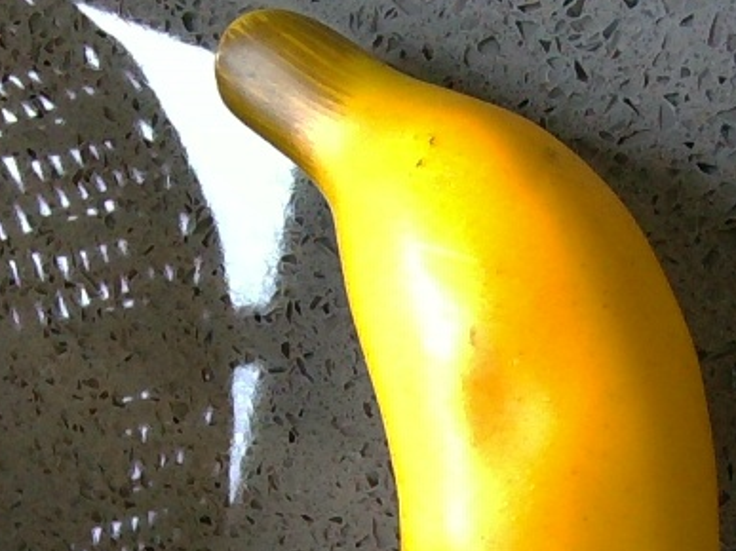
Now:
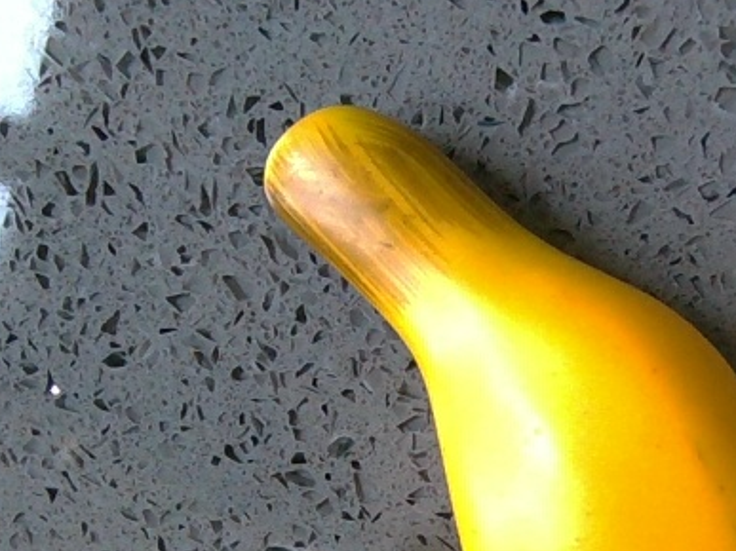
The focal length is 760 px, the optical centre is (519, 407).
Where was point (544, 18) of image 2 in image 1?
out of view
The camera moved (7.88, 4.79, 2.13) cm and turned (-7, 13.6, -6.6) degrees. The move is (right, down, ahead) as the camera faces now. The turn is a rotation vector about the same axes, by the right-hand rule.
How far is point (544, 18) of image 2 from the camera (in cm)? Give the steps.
In image 1: out of view, so can't triangulate
Depth by eye ≈ 8.6 cm
